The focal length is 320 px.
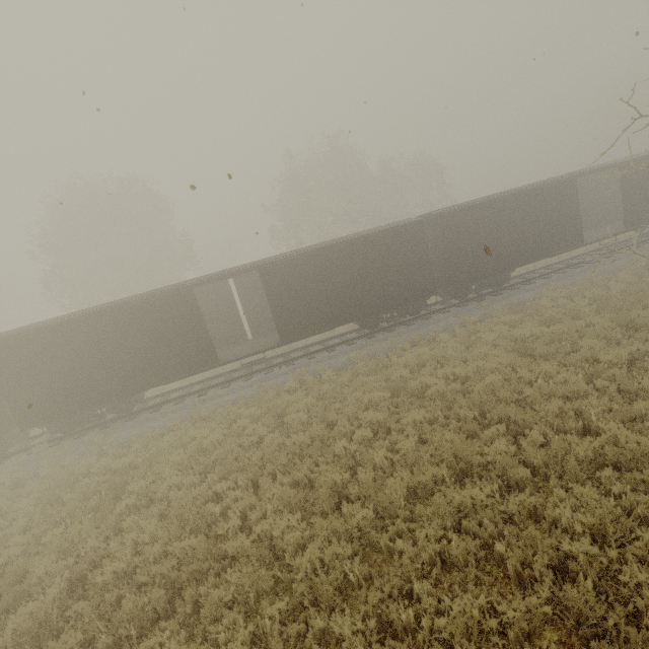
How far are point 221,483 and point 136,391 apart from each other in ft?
25.2

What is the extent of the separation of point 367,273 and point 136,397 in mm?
11704

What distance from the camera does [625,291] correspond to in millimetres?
13039

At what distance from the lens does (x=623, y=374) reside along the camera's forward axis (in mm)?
7648

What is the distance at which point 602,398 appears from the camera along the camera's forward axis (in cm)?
738

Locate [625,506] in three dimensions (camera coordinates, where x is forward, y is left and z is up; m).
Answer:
(4.96, -4.59, -2.78)

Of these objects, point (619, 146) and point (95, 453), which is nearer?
point (95, 453)

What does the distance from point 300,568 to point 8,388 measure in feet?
46.0

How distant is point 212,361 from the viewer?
1393 cm

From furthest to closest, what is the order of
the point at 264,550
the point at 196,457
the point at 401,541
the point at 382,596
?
the point at 196,457 > the point at 264,550 > the point at 401,541 > the point at 382,596

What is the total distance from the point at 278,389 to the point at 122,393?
647 centimetres

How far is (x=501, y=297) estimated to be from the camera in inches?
652

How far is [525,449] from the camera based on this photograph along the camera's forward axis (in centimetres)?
633

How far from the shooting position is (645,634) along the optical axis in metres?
3.52

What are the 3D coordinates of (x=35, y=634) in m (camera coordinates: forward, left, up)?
(5.61, 4.99, -5.36)

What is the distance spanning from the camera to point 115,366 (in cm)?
1316

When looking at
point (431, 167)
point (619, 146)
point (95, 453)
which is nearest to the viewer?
point (95, 453)

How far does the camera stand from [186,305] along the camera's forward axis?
43.9ft

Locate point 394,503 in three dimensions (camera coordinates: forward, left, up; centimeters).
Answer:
(586, -127, -323)

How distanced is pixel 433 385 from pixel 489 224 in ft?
33.5

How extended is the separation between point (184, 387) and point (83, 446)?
183 inches

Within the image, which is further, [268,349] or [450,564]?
[268,349]

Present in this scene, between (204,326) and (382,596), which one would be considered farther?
(204,326)
